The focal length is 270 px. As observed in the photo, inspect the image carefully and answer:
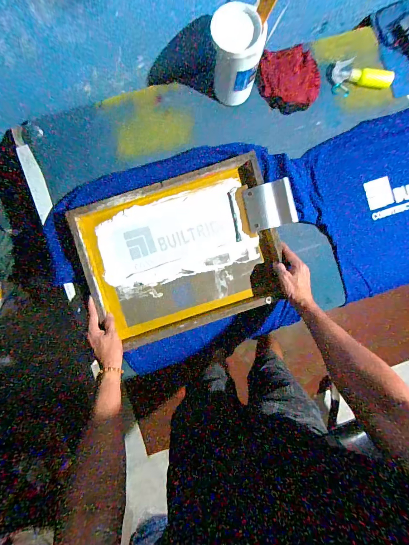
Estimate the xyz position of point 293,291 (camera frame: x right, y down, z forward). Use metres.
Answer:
(0.192, 0.041, 0.585)

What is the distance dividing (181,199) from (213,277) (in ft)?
0.682

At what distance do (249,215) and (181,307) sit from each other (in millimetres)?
278

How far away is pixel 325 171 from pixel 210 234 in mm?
326

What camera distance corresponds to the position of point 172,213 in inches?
26.07

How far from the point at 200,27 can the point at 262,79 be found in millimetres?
185

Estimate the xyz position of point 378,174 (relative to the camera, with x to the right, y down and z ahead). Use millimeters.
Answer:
(449, -252, 698)

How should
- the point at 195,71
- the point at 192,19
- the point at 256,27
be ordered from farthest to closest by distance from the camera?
the point at 195,71 > the point at 192,19 > the point at 256,27

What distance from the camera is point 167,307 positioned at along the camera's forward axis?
676 millimetres

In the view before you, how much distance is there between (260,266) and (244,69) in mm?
425

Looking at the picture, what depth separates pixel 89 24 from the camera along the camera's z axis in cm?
55.0

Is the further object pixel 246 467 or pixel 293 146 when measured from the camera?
pixel 293 146

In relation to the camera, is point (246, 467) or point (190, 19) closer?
point (246, 467)

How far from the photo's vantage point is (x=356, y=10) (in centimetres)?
67.7

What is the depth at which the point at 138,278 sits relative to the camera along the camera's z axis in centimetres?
66.8

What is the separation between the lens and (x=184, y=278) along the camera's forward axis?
2.193 feet

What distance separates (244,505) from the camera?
1.567ft

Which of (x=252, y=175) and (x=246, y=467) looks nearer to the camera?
(x=246, y=467)

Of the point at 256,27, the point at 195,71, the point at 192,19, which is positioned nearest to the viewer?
the point at 256,27

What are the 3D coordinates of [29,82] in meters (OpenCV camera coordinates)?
(-0.365, -0.397, 0.565)

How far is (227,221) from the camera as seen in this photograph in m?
0.663

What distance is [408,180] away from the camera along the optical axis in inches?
27.40

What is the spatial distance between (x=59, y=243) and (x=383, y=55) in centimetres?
96.6
